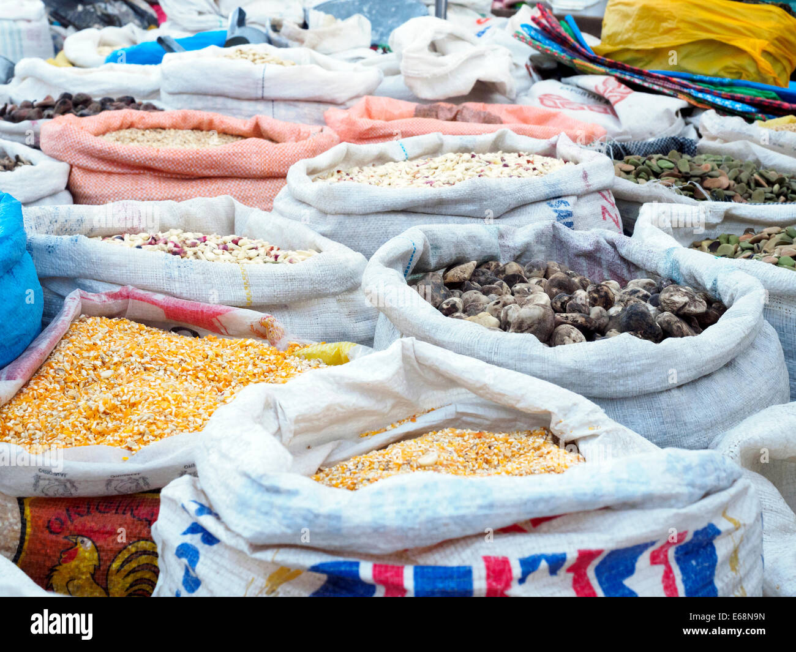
(1) Depth to the brown nut pile at x=567, y=302, please. (in meters)
Solution: 1.46 m
(2) Check whether the distance from the camera to the white woven sack at x=443, y=510 exceeds 0.48 m.
Solution: yes
(3) Say the depth of the speckled bean pile at x=446, y=170. (in meters)
Solution: 1.88 m
(4) What's the range from the camera to the orange woven sack at x=180, y=164? (in meters)
Solution: 1.89 m
(5) Seen from the camera, which is farther off, the yellow corn kernel pile at x=455, y=456 or the surface at x=710, y=45?
Solution: the surface at x=710, y=45
